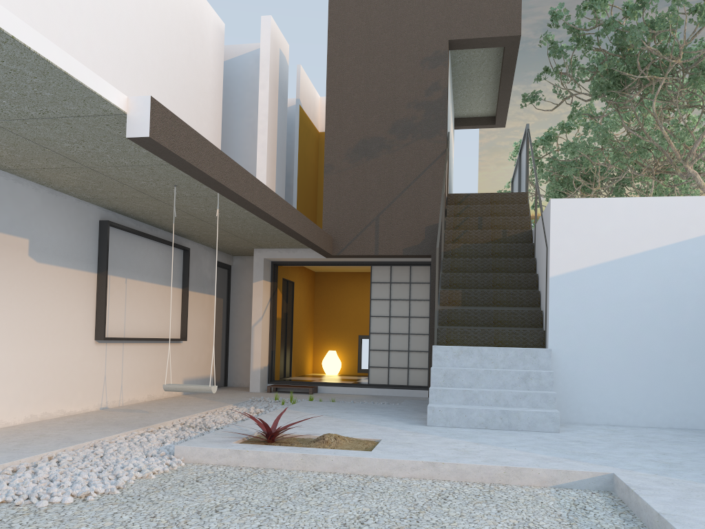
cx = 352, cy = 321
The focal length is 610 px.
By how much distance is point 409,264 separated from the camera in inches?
366

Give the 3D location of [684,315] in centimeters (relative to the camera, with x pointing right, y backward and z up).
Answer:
(321, -587, 6)

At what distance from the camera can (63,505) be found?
10.2 feet

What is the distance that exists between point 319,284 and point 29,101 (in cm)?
886

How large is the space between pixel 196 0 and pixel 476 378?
6.79 meters

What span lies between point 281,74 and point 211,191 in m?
5.12

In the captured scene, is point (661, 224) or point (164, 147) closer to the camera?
point (164, 147)

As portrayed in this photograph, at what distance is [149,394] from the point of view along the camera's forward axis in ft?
24.9

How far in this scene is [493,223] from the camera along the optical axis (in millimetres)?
8105

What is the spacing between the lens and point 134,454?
14.1 feet

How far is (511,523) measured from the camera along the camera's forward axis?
9.76 feet

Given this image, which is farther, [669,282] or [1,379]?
[669,282]

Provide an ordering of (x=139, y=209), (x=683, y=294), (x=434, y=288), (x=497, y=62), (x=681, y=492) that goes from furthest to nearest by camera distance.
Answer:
1. (x=497, y=62)
2. (x=434, y=288)
3. (x=139, y=209)
4. (x=683, y=294)
5. (x=681, y=492)

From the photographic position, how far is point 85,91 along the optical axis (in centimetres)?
342

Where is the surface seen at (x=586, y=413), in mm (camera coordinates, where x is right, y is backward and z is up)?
(2310, -6008, -905)

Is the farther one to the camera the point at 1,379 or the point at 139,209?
the point at 139,209

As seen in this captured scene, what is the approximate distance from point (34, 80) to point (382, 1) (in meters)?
6.71

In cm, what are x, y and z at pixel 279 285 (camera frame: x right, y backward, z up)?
(-120, -1007, 60)

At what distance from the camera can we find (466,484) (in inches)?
149

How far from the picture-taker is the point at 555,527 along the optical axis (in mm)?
2924

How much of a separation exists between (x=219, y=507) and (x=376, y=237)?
600cm

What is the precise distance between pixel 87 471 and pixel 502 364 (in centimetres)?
389

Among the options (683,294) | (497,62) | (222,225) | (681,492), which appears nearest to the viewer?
(681,492)
